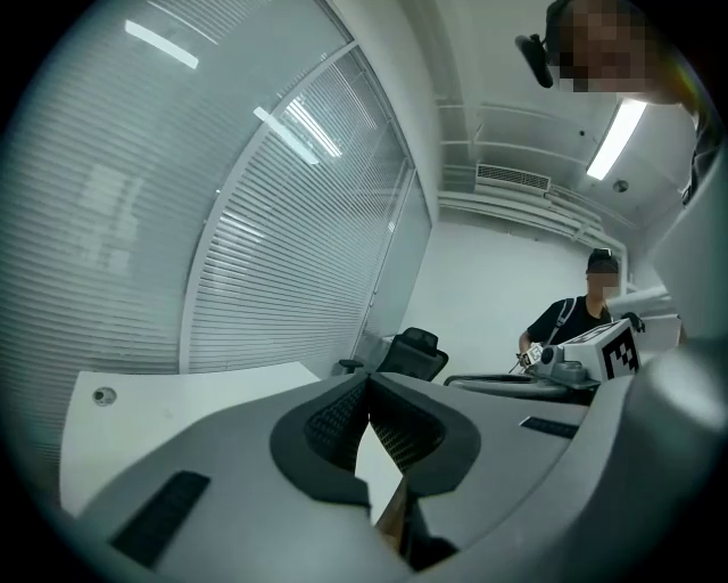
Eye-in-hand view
Query: depth from camera for the spot at pixel (x=385, y=306)
Measure in m. Answer in JSON.
Result: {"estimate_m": 1.556}
Query: depth from camera for the spot at pixel (x=403, y=288)
Measure in m. Answer in JSON.
Result: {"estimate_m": 1.835}
Query: depth from camera for the spot at pixel (x=311, y=179)
Measure in m. Answer in JSON.
Result: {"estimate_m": 0.585}
Query: depth from camera for the spot at pixel (x=236, y=226)
Measure in m. Answer in JSON.
Result: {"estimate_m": 0.423}
Query: depth from camera for the spot at pixel (x=246, y=285)
Measure in m. Answer in JSON.
Result: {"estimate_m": 0.506}
